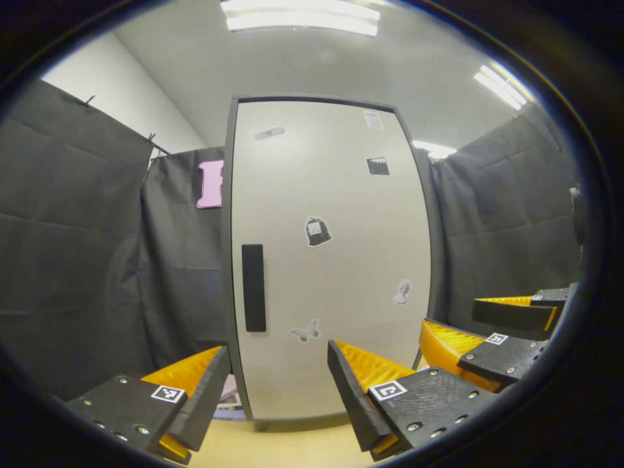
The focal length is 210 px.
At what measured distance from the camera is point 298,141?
34.8 centimetres

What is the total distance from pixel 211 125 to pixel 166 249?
2.299 metres

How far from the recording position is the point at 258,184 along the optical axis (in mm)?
322

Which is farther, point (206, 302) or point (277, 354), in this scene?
point (206, 302)

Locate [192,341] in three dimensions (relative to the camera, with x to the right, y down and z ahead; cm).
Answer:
(-55.3, 60.9, 76.6)

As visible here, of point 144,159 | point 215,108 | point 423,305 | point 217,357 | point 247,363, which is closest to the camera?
point 217,357

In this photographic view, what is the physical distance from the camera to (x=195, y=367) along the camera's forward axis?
84 mm

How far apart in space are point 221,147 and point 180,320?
115.6cm

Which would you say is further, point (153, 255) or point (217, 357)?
point (153, 255)

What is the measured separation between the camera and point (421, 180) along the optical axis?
0.364 metres

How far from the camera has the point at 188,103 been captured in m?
1.652

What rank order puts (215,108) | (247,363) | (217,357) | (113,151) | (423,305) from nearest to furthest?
(217,357) → (247,363) → (423,305) → (113,151) → (215,108)

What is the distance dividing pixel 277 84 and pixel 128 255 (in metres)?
2.214

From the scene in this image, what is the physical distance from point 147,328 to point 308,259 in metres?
1.004

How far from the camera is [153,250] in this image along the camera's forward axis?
0.813 m

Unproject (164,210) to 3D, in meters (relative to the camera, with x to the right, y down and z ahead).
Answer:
(-0.766, -0.149, 0.889)

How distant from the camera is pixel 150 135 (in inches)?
35.87

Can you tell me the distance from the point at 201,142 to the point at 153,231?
2426 mm

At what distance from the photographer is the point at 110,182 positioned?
0.620 meters

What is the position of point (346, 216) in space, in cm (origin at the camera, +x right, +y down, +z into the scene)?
(5.7, -3.3, 33.9)

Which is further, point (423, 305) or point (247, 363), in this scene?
point (423, 305)

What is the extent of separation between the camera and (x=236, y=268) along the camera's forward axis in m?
0.299

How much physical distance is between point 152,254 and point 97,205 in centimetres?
41.2
